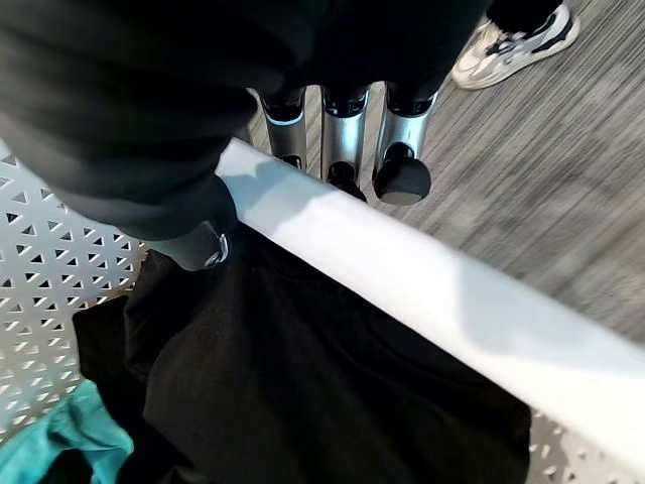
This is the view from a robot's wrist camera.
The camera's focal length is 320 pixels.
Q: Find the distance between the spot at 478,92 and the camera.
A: 70.2 cm
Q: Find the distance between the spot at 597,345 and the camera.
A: 7.2 cm
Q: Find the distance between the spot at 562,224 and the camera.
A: 66.5 cm
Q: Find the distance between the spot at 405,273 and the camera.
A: 8.3 cm
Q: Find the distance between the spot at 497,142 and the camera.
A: 69.9 cm
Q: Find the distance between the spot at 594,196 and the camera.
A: 63.8 cm
